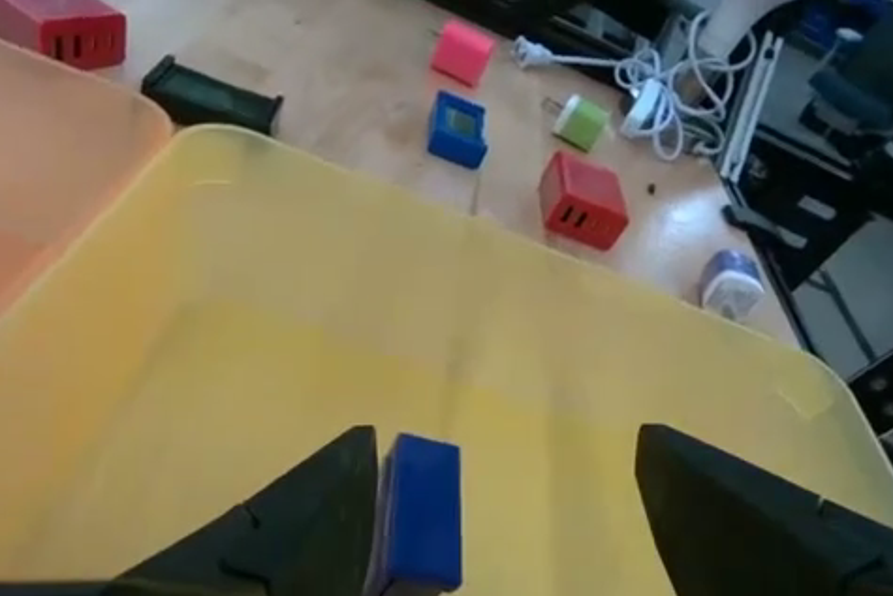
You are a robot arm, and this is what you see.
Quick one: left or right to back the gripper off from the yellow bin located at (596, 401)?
left
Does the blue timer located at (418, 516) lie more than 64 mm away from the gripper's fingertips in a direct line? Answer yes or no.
no
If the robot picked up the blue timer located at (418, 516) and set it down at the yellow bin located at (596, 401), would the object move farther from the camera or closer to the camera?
farther
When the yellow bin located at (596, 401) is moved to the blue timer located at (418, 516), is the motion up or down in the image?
down
